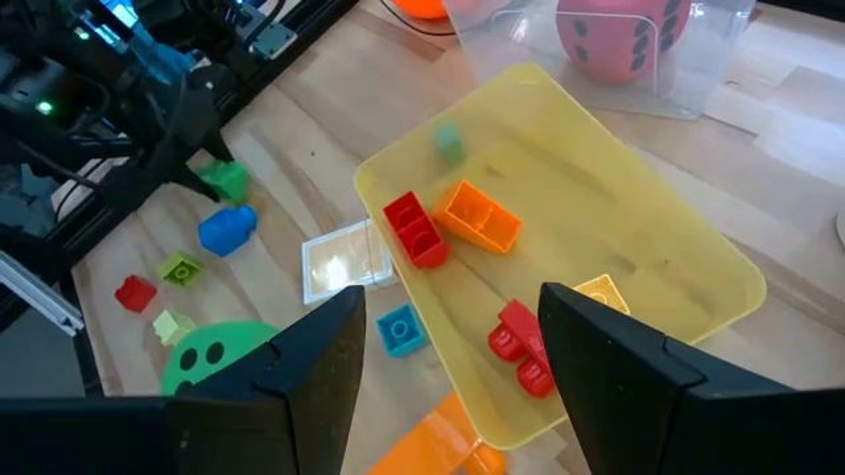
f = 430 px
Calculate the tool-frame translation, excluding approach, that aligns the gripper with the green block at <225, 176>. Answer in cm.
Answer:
left by 23.1 cm, down by 5.2 cm
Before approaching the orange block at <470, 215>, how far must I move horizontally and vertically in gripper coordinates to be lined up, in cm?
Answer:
right by 3.1 cm, down by 5.4 cm
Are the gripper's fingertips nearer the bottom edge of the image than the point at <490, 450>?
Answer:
no
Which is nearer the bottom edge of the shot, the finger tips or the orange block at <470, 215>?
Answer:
the finger tips
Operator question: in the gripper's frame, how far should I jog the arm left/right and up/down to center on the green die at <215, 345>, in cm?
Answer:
left by 16.8 cm, down by 14.0 cm
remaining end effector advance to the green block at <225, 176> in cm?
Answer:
about 38.2 cm
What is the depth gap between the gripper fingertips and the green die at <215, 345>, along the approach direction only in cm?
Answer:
about 18.4 cm
